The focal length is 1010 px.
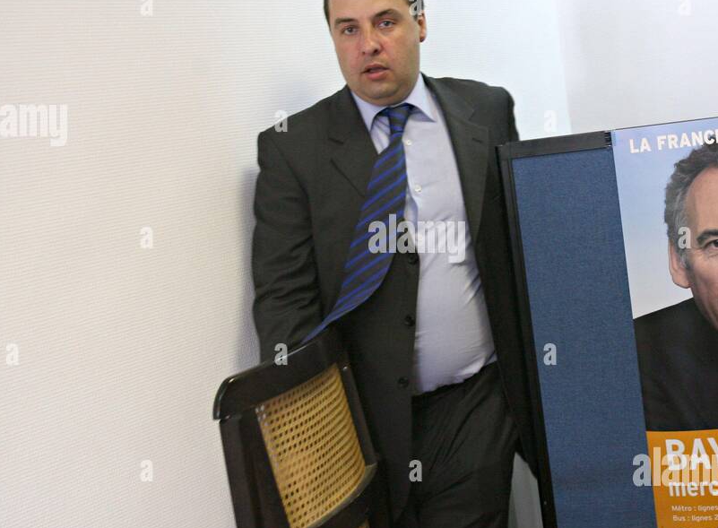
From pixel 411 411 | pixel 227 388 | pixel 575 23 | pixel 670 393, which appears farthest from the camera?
pixel 575 23

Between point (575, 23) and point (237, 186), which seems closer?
point (237, 186)

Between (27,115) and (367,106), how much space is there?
29.2 inches

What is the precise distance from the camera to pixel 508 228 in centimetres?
176

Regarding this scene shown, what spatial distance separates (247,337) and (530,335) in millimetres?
588

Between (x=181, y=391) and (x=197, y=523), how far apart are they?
0.79 ft

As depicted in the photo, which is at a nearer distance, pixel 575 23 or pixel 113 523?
pixel 113 523

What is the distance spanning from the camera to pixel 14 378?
1466 millimetres

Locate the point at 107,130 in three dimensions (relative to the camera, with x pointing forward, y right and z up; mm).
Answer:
(1702, -417, 221)

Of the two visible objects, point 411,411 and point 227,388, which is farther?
point 411,411

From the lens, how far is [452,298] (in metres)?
2.01

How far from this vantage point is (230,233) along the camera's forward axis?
1.98 metres

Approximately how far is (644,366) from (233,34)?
1052 millimetres

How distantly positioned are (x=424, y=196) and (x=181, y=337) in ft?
1.82

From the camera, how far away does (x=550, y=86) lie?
3.48m

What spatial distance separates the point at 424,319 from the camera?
6.59 ft

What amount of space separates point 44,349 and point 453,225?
0.85 metres

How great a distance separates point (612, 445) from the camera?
1.70 metres

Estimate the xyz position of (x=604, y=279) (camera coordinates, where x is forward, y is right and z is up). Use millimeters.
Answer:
(1681, 415, -26)

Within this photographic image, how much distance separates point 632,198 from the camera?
165 centimetres

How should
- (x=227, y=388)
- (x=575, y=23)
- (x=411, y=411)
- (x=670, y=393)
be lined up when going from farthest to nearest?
(x=575, y=23), (x=411, y=411), (x=670, y=393), (x=227, y=388)

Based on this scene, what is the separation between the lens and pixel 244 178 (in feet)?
6.73

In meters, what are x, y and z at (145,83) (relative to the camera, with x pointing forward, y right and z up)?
(1.81, -0.38, 0.32)
